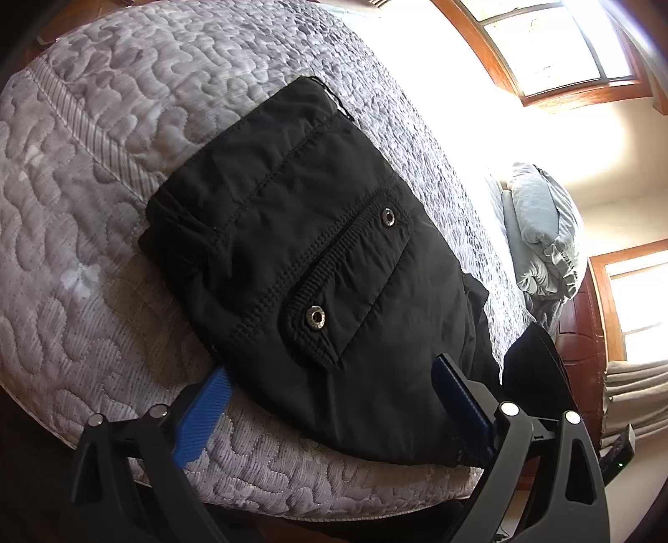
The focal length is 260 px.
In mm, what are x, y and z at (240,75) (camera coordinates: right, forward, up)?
(-76, 148, 171)

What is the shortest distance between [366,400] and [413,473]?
7.29 inches

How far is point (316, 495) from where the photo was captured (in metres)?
0.141

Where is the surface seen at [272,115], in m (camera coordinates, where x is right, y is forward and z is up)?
(-0.034, 0.118, 0.094)

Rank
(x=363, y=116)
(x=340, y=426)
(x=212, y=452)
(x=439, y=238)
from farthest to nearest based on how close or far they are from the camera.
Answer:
1. (x=363, y=116)
2. (x=439, y=238)
3. (x=340, y=426)
4. (x=212, y=452)

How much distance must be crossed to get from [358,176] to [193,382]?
15.1 centimetres

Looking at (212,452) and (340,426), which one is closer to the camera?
(212,452)

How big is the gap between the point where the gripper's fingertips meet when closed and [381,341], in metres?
0.038

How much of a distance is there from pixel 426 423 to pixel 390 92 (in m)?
0.541

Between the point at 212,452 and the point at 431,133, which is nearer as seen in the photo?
the point at 212,452

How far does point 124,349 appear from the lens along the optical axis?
8.9 cm

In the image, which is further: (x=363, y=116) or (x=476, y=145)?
(x=476, y=145)

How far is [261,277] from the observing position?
0.363 feet

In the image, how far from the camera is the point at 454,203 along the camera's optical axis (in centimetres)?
50.0

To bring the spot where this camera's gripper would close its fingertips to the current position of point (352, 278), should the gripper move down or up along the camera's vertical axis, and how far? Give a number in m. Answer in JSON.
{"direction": "up", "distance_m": 0.038}

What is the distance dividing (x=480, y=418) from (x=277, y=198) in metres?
0.130

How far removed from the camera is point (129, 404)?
8.4 cm

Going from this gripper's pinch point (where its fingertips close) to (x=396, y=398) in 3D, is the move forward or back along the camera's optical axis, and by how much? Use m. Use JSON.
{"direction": "forward", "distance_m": 0.034}

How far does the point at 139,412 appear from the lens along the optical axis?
86 mm

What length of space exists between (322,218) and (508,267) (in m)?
1.061

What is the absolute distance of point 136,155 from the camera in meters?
0.100

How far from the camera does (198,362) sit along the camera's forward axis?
0.378ft

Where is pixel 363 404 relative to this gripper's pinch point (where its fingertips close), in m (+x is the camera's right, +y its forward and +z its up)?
(0.019, 0.017, -0.041)

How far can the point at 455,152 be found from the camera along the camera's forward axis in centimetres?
70.3

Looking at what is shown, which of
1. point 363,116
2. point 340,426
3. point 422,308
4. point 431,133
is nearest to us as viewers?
point 340,426

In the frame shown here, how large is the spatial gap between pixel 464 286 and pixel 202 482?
0.314 m

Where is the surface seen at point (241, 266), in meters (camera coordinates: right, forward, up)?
(-0.039, 0.106, 0.007)
